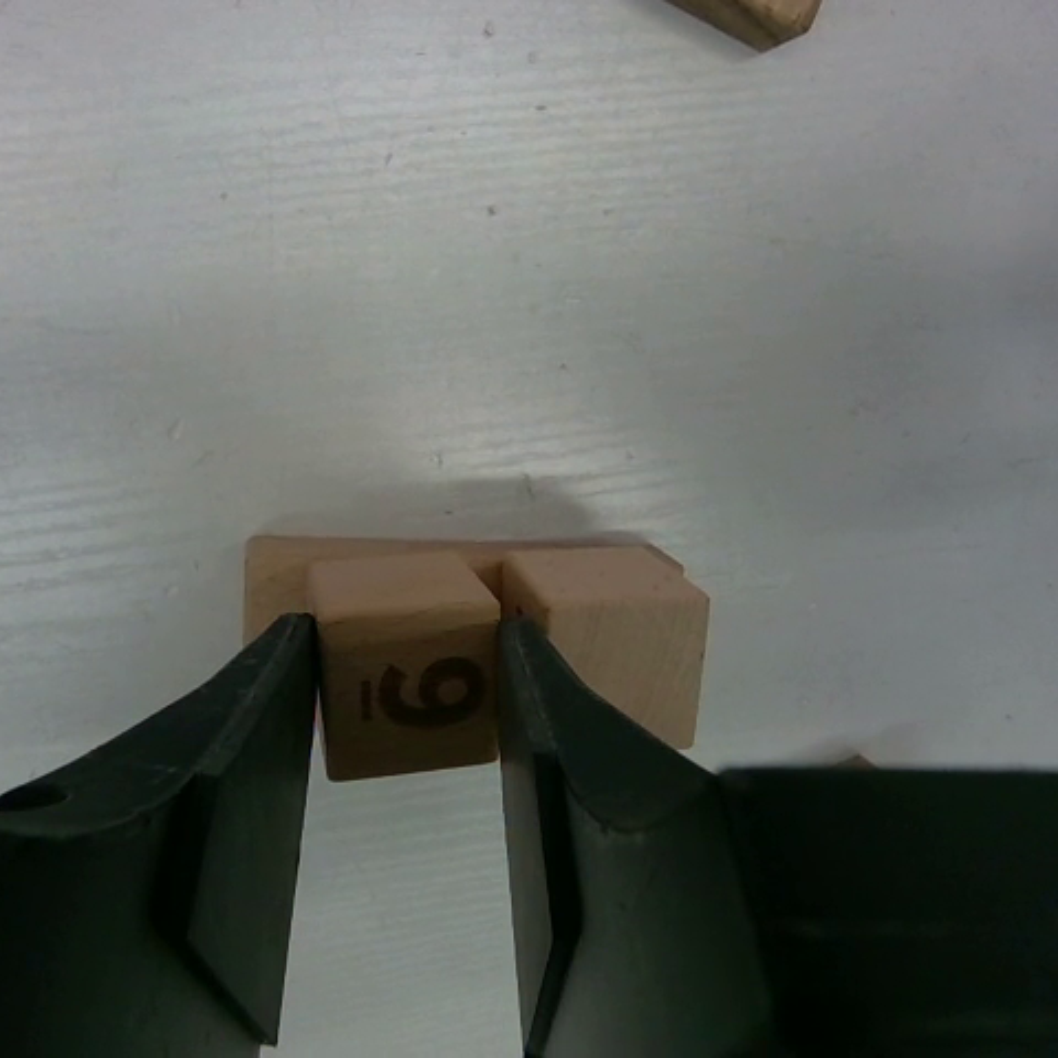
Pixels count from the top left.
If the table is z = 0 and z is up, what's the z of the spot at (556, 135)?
0.0 inches.
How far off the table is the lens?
6.7 inches.
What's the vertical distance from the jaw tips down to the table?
1.5 inches.
